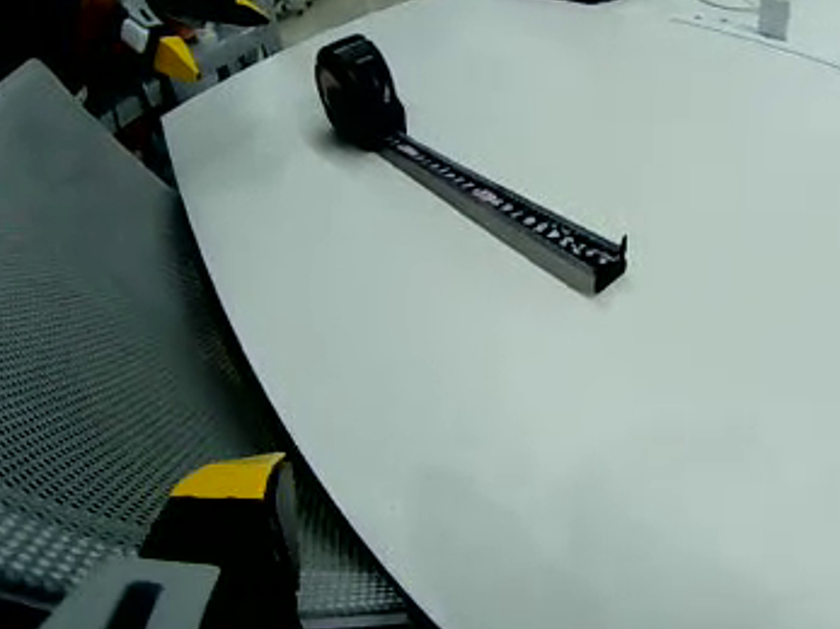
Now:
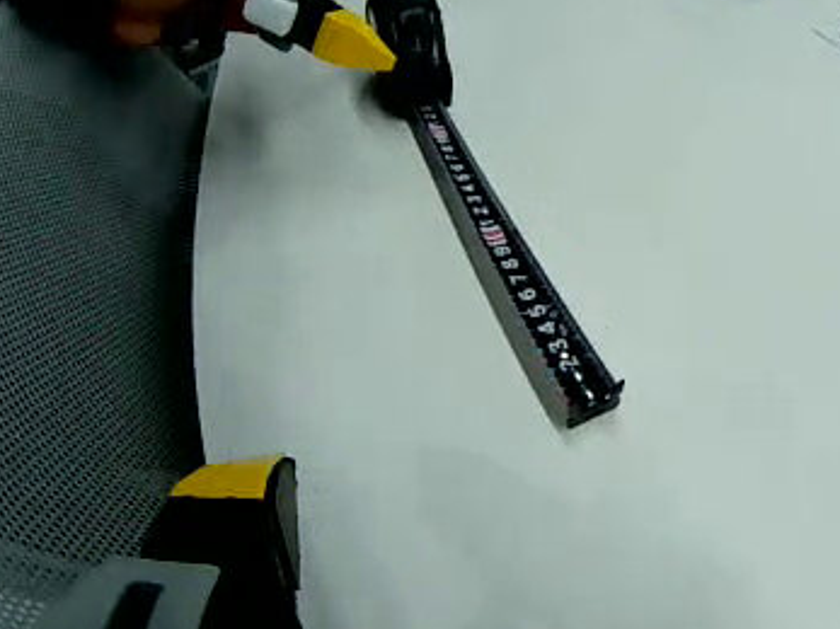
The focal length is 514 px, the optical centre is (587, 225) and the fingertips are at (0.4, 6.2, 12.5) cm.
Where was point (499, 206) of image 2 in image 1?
[480, 178]
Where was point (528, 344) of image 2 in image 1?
[540, 253]
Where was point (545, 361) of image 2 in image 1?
[562, 254]
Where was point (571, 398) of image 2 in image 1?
[591, 265]
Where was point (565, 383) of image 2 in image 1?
[582, 259]
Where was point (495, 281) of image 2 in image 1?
[498, 224]
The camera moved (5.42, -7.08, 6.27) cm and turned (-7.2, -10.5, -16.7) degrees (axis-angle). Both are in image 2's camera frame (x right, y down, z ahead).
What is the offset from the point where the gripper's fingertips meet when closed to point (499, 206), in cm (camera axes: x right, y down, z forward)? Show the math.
Match in image 1: (480, 178)
Lens distortion: small
Without the rotation = (480, 178) rotated by (7.2, 10.5, 16.7) degrees = (601, 98)
Parallax in y = 98 - 206 = -108 px
Pixels from centre = 98 - 225 = -127 px
Depth = (focal length * move down - pixels from centre * move ahead) / parallax = (514 * (-7.08) - (-127) * 6.27) / (-108) = (-3639.12 - (-796.29)) / (-108) = -2842.83 / (-108) = 26.3 cm
Right of the camera = (x - centre x) * depth / focal length = (499 - 587) * 26.3 / 514 = -4.5 cm
Down from the camera = (y - centre y) * depth / focal length = (206 - 225) * 26.3 / 514 = -1.0 cm
From the fingertips = (right, down, depth) - fingertips = (-4.5, -1.0, 26.3) - (0.4, 6.2, 12.5) = (-4.9, -7.2, 13.8) cm
Between the fingers? no
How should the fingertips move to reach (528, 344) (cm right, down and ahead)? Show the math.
Match in image 1: (540, 253)
Lens distortion: small
Without the rotation = (540, 253) rotated by (7.2, 10.5, 16.7) degrees = (637, 188)
Parallax in y = 188 - 344 = -156 px
Pixels from centre = 188 - 225 = -37 px
Depth = (focal length * move down - pixels from centre * move ahead) / parallax = (514 * (-7.08) - (-37) * 6.27) / (-156) = (-3639.12 - (-231.99)) / (-156) = -3407.13 / (-156) = 21.8 cm
Right of the camera: about -2.6 cm
Down from the camera: about 5.2 cm
From the fingertips = (right, down, depth) - fingertips = (-2.6, 5.2, 21.8) - (0.4, 6.2, 12.5) = (-3.0, -1.0, 9.3) cm
Between the fingers? no
